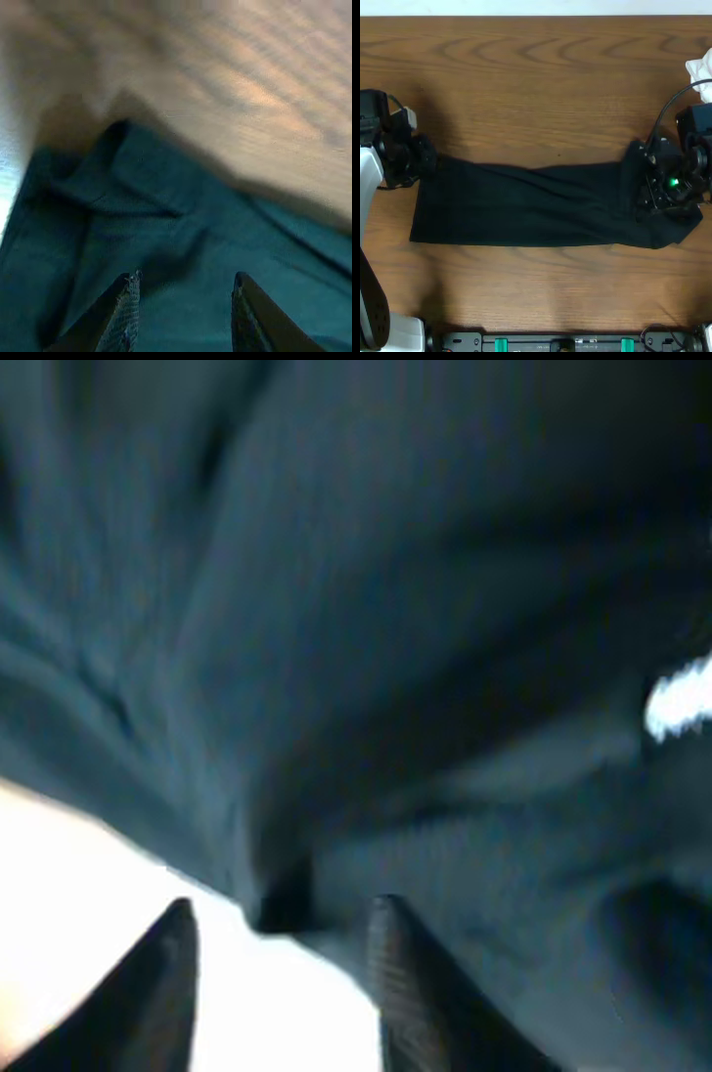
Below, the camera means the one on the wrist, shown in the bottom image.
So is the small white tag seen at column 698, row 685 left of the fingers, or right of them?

Right

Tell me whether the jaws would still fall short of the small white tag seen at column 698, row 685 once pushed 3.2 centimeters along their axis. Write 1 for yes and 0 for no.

1

